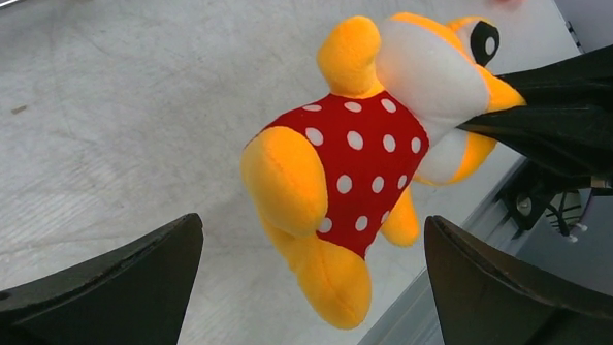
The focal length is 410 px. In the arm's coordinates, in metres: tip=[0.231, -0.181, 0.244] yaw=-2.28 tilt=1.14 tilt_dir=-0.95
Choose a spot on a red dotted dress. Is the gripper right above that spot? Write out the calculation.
Red dotted dress: pixel (369, 143)
Spot straight below the gripper: (312, 223)
Gap right in the image ≈ 0.030 m
Gap up in the image ≈ 0.037 m
Image right, in the arm's axes = (cos(yaw), sin(yaw)) = (cos(-2.28), sin(-2.28)) = (-0.651, -0.759)
Image up, in the arm's axes = (-sin(yaw), cos(yaw)) = (0.759, -0.651)
Move = gap right · image right + gap up · image up = 0.030 · (-0.651, -0.759) + 0.037 · (0.759, -0.651) = (0.009, -0.047) m
Goal = tip + move = (0.231, -0.181) + (0.009, -0.047) = (0.240, -0.228) m
Length of the move = √(0.009² + (-0.047)²) = 0.048 m
Lined up (within 0.02 m)? 0.048 ≥ 0.02, so no
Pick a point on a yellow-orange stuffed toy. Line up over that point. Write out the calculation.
Yellow-orange stuffed toy: pixel (328, 170)
Spot straight below the gripper: (312, 223)
Gap right in the image ≈ 0.010 m
Gap up in the image ≈ 0.022 m
Image right, in the arm's axes = (cos(yaw), sin(yaw)) = (cos(-2.28), sin(-2.28)) = (-0.651, -0.759)
Image up, in the arm's axes = (-sin(yaw), cos(yaw)) = (0.759, -0.651)
Move = gap right · image right + gap up · image up = 0.010 · (-0.651, -0.759) + 0.022 · (0.759, -0.651) = (0.010, -0.022) m
Goal = tip + move = (0.231, -0.181) + (0.010, -0.022) = (0.241, -0.203) m
Length of the move = √(0.010² + (-0.022)²) = 0.024 m
Lined up before moving (within 0.02 m)? 0.024 ≥ 0.02, so no
